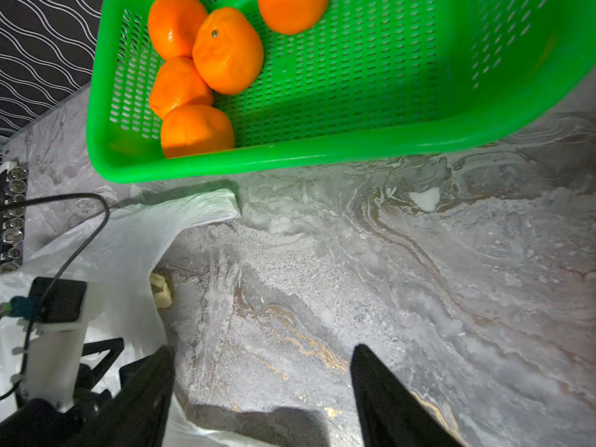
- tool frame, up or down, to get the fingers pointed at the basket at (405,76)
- Up.
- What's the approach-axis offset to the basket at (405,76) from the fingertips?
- 19.6 cm.
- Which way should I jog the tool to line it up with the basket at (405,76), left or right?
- Right.
